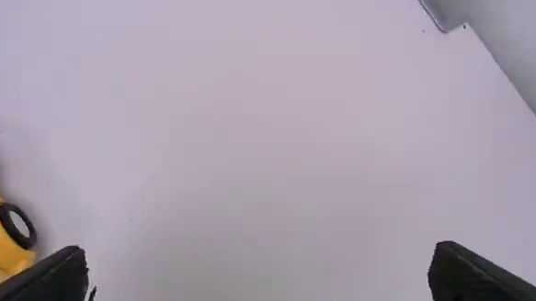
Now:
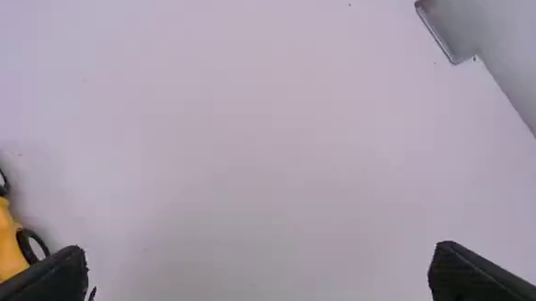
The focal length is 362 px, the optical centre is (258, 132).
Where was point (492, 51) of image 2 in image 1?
[483, 19]
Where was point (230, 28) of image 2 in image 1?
[212, 1]
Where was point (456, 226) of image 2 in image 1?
[447, 194]
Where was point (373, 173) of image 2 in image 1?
[362, 143]
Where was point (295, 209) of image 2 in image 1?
[282, 180]
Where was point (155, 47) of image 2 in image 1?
[136, 21]
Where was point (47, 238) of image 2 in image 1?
[31, 213]
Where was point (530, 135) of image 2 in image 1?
[523, 102]
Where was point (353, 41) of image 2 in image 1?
[339, 11]
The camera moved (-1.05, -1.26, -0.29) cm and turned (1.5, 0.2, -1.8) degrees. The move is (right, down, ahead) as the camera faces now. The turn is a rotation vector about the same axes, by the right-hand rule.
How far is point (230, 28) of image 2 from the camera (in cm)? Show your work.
Match in image 1: (212, 1)
Lens distortion: small
With the camera's turn undone = (212, 1) rotated by (-1.5, -0.2, 1.8) degrees = (215, 10)
Shift in y = 10 - 28 = -18 px
Pixels from centre = 10 - 132 = -122 px
Depth = (focal length * move down - pixels from centre * move ahead) / shift = (362 * (-1.26) - (-122) * (-0.29)) / (-18) = (-456.12 - 35.38) / (-18) = -491.5 / (-18) = 27.3 cm
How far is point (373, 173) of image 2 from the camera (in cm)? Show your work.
Match in image 1: (362, 143)
Lens distortion: small
With the camera's turn undone = (362, 143) rotated by (-1.5, -0.2, 1.8) degrees = (360, 156)
Shift in y = 156 - 173 = -17 px
Pixels from centre = 156 - 132 = 24 px
Depth = (focal length * move down - pixels from centre * move ahead) / shift = (362 * (-1.26) - 24 * (-0.29)) / (-17) = (-456.12 - (-6.96)) / (-17) = -449.16 / (-17) = 26.4 cm
